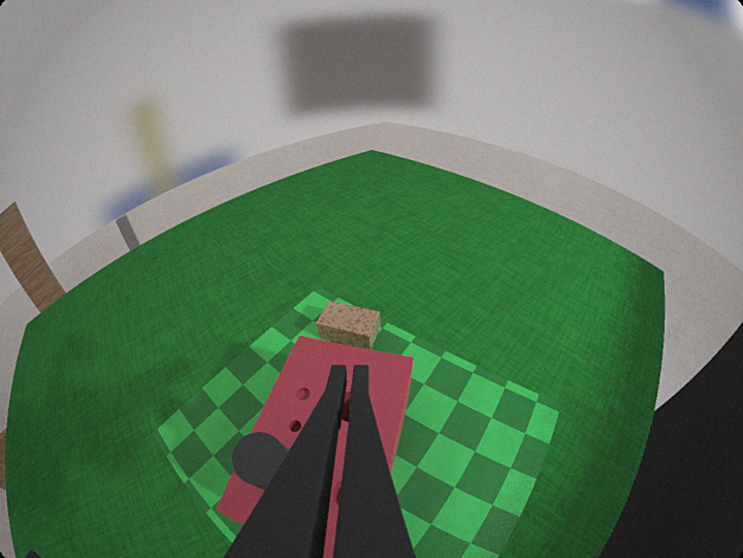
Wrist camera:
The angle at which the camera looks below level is 41°.
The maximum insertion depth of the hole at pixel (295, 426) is 1 cm.
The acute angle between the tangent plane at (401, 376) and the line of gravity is 90°.
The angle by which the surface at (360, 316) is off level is 0°.
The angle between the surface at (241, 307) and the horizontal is 0°.
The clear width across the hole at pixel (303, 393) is 1 cm.
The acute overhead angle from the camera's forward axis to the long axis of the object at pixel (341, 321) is 69°.
